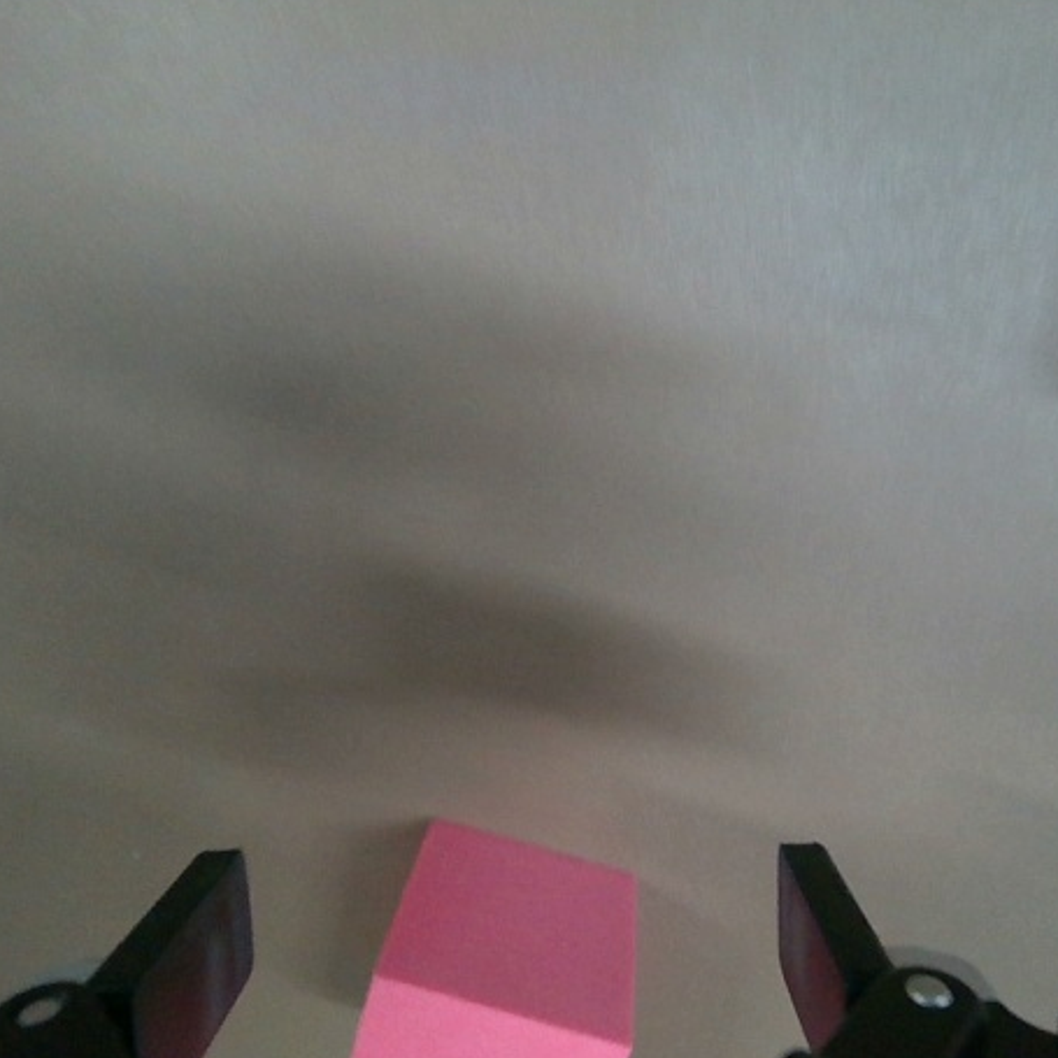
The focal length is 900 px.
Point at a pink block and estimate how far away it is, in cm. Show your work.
Location: (505, 975)
Edges: (384, 949), (634, 1016)
Size in pixels = √((634 - 384)² + (1016 - 949)²) = 259 px
Physical size ≈ 5.7 cm
Distance = focal length × physical size / size in pixels = 900 × 5.7 / 259 = 19.8 cm
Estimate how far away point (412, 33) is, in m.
0.200
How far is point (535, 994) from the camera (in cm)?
19.7
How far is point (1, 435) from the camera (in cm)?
23.4
